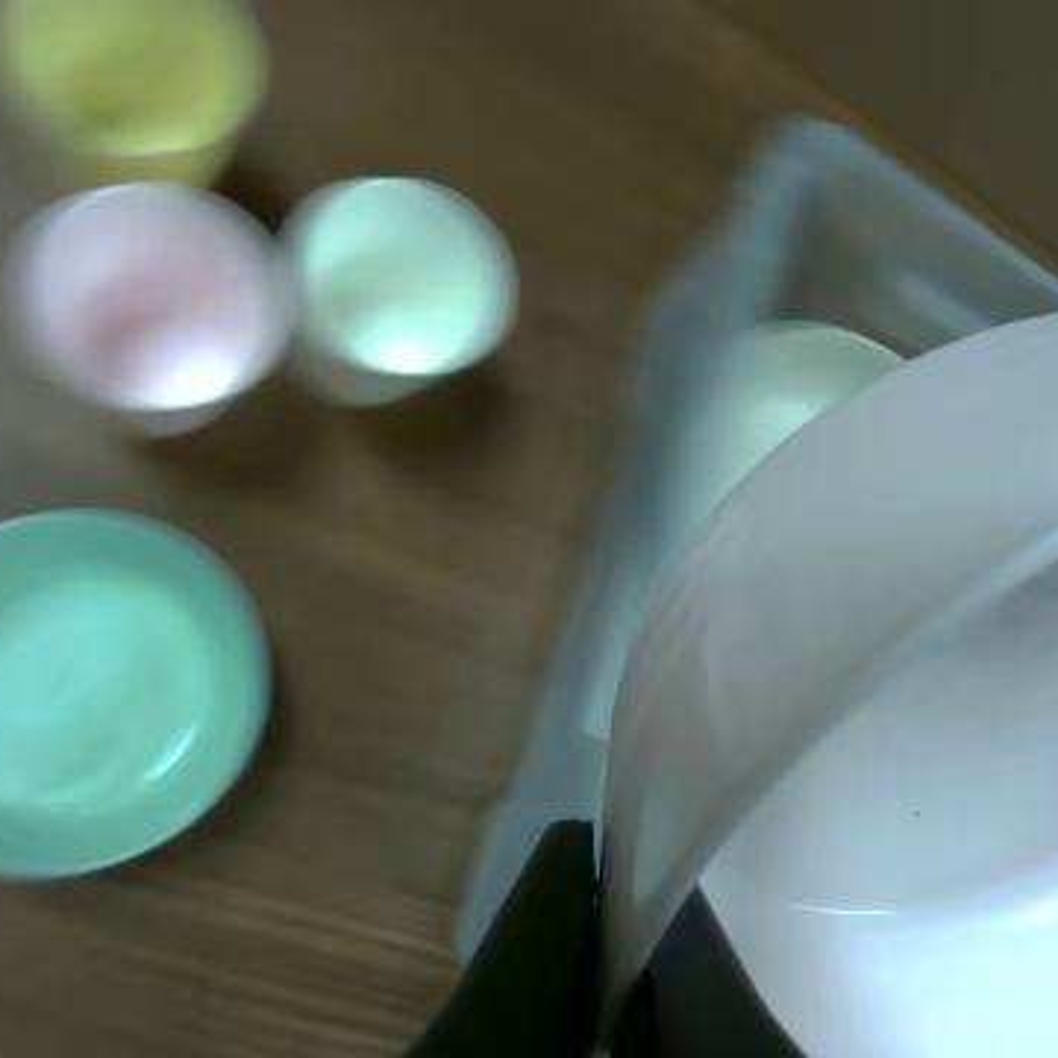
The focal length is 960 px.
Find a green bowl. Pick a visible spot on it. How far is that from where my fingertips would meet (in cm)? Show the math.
Where the fingertips would meet: pixel (606, 869), depth ≈ 9.5 cm
Green bowl: pixel (63, 656), depth ≈ 35.2 cm
Forward = object depth - fingertip depth = 35.2 - 9.5 = 25.7 cm
Right of the fingertips ≈ -20.4 cm
Down from the fingertips ≈ 1.3 cm
Distance = √(forward² + right² + down²) = √(25.7² + (-20.4)² + 1.3²) = 32.8 cm
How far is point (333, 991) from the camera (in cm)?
37.6
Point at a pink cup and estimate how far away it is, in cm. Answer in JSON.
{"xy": [148, 310], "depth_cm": 34.9}
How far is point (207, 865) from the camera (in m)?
0.36
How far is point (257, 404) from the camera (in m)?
0.40
